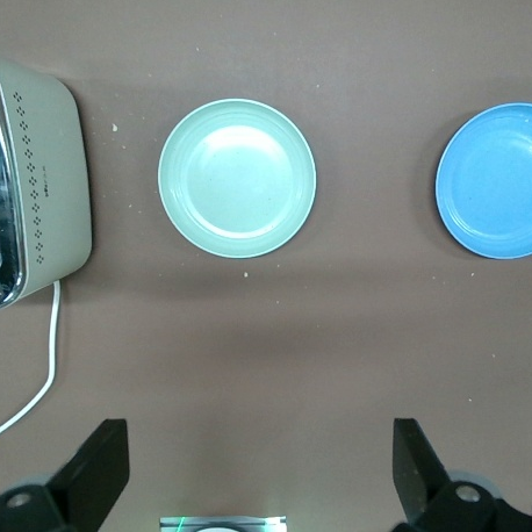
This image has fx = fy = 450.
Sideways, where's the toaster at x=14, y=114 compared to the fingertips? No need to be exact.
About 25 centimeters to the left, I think.
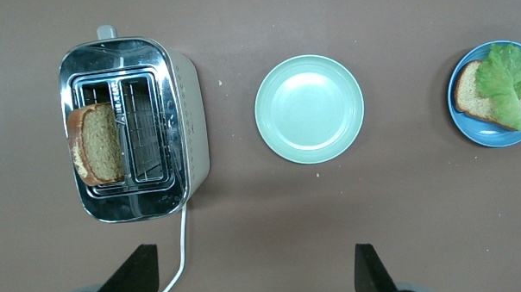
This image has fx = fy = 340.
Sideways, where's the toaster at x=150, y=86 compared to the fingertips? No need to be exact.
About 16 centimeters to the left, I think.
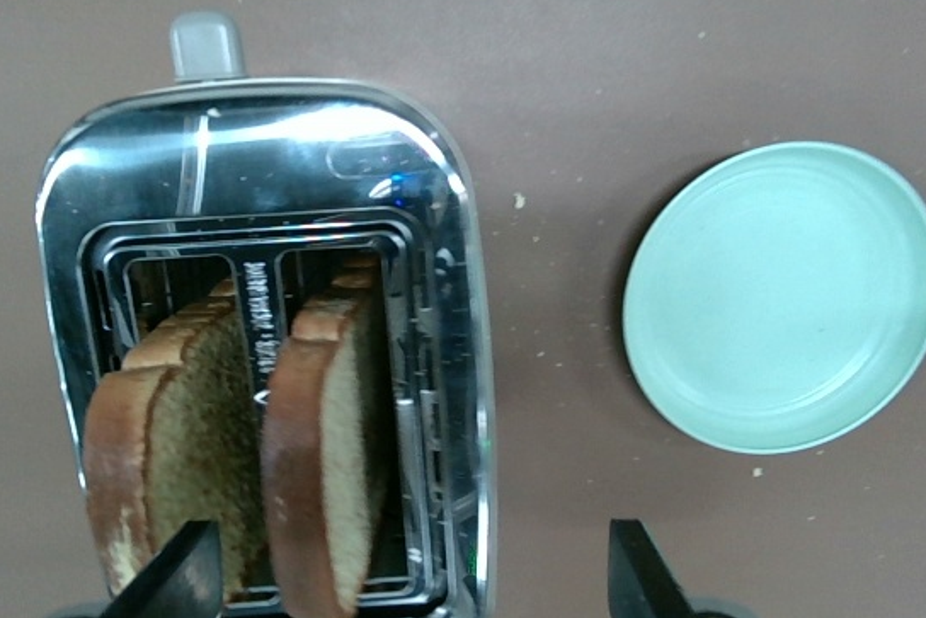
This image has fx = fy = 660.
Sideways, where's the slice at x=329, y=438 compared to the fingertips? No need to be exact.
About 3 centimeters to the left, I think.
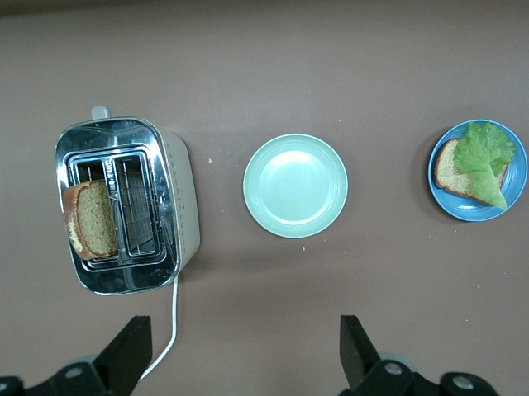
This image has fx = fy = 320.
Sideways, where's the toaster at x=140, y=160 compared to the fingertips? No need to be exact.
About 16 centimeters to the left, I think.
